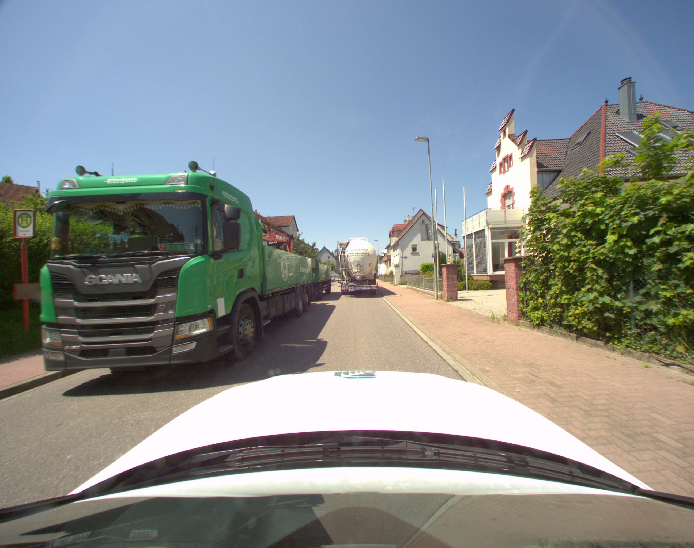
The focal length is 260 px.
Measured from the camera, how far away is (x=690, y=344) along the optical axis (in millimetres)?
3562

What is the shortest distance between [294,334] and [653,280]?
6593mm

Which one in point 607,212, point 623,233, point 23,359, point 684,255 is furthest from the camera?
point 23,359

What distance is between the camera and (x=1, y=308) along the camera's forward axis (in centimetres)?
580

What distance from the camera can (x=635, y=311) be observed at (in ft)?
13.2

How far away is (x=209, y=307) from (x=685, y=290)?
6.70 m

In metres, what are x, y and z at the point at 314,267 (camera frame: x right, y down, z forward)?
(-1.90, -0.24, 13.02)

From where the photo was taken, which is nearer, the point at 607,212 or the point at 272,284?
the point at 607,212

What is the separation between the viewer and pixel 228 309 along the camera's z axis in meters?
4.28

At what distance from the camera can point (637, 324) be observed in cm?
405

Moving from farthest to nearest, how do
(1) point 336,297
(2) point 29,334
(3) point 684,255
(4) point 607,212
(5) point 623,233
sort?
1. (1) point 336,297
2. (2) point 29,334
3. (4) point 607,212
4. (5) point 623,233
5. (3) point 684,255

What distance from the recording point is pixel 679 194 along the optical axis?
3.68 metres

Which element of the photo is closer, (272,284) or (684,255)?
(684,255)

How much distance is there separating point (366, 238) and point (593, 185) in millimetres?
12374

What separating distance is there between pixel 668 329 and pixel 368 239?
14.1m

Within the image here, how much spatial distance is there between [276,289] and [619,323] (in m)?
6.84

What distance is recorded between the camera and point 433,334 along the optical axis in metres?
6.12

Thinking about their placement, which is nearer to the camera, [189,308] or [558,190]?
[189,308]

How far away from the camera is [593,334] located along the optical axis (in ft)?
15.4

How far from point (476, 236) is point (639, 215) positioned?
17.0 m

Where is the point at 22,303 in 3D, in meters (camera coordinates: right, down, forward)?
(-7.89, 0.73, 6.22)

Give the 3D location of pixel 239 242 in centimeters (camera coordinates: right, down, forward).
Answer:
(-194, -51, 448)

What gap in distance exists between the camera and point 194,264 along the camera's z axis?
161 inches
